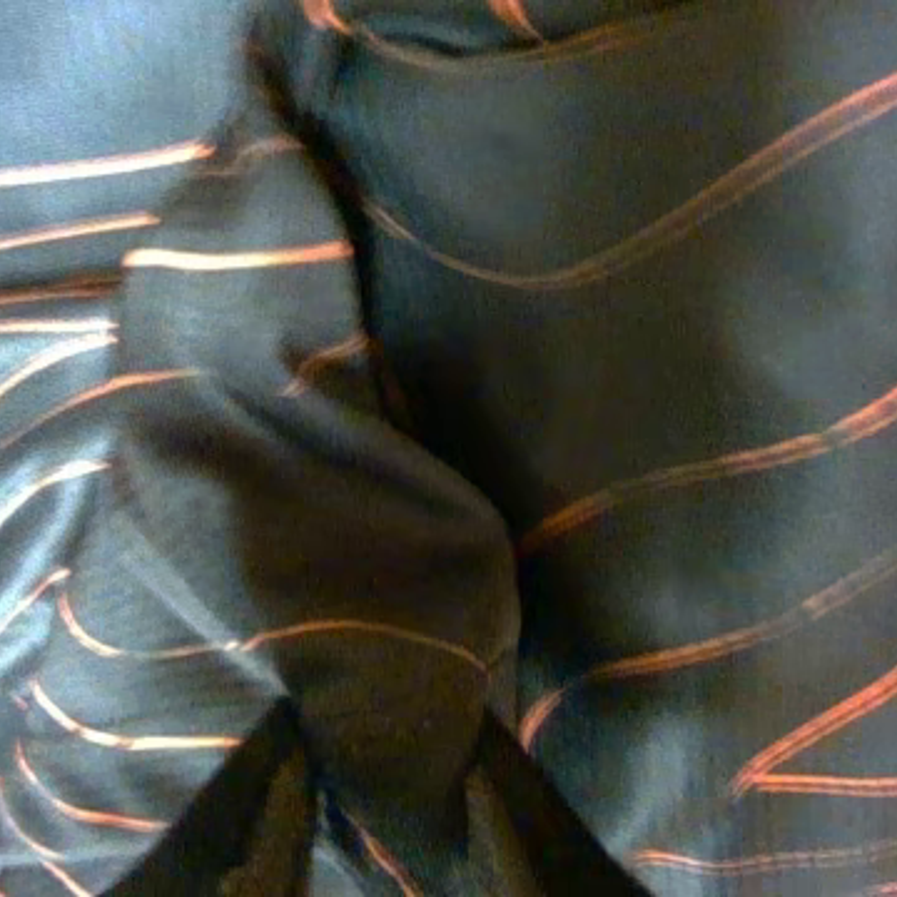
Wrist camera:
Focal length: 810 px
I can touch the patterned fabric at (370,360) with my fingertips by moving 0.00 meters left, 0.04 meters up and 0.02 meters forward.
